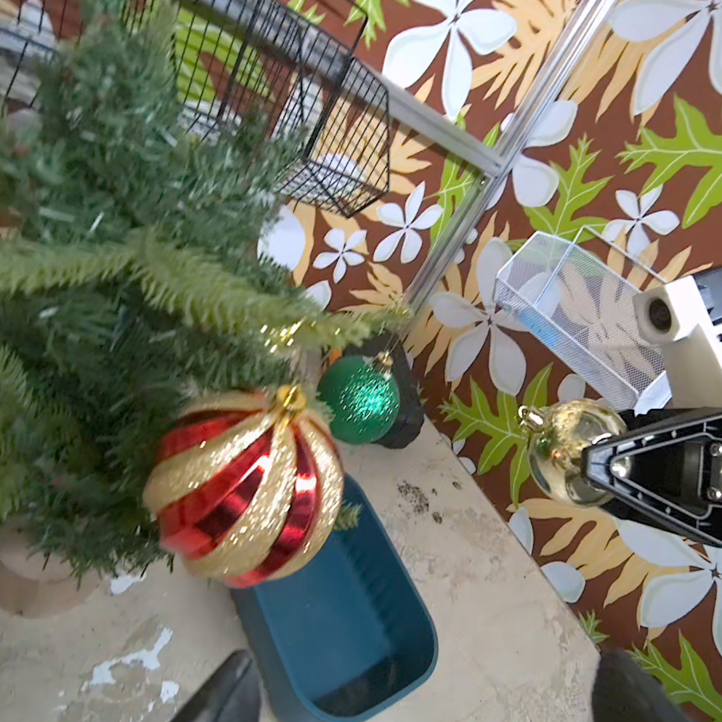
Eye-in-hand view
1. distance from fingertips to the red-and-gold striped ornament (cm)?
approx. 10.4 cm
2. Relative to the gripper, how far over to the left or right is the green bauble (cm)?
4.7 cm left
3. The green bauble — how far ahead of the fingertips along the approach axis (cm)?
approx. 22.5 cm
